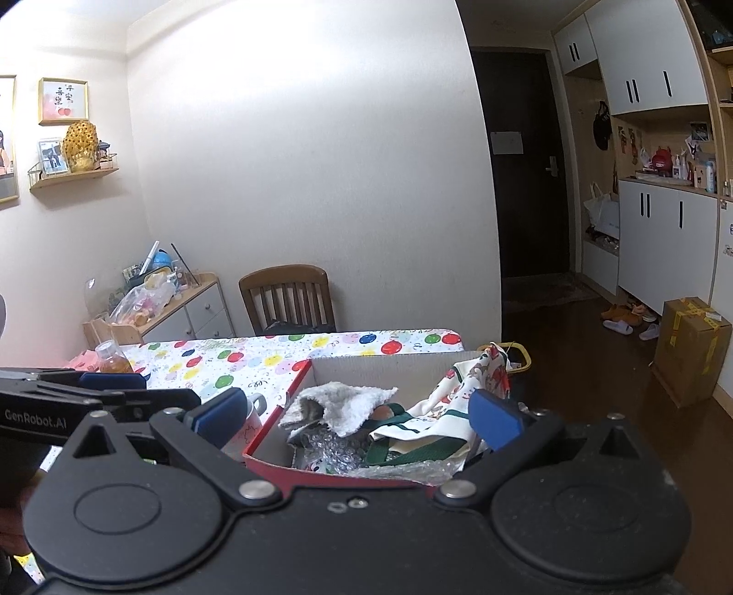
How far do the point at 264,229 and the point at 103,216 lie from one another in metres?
0.739

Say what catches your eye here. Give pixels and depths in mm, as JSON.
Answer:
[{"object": "box", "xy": [380, 366], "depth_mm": 454}, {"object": "yellow bin", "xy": [517, 357], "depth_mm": 1345}]

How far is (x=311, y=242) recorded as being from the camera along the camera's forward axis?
136.5cm

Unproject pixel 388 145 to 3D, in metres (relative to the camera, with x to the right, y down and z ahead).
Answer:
(0.107, -0.632, 1.179)

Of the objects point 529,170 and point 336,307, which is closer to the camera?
point 336,307

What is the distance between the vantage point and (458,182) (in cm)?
120.0

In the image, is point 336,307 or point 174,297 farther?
point 336,307

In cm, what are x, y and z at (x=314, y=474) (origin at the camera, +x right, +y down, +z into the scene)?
(-3.9, 14.1, 27.0)

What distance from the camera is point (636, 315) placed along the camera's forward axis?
1.709m

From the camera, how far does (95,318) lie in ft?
3.222

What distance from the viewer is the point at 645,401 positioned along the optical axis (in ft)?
3.721

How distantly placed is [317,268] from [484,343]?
79.3cm

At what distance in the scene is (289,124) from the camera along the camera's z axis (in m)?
1.184

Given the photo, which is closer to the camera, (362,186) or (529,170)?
(362,186)

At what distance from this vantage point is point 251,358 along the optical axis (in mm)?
725

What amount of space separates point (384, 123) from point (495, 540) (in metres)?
1.335

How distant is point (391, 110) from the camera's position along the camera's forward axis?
44.27 inches

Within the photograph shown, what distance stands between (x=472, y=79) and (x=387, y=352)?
1099mm
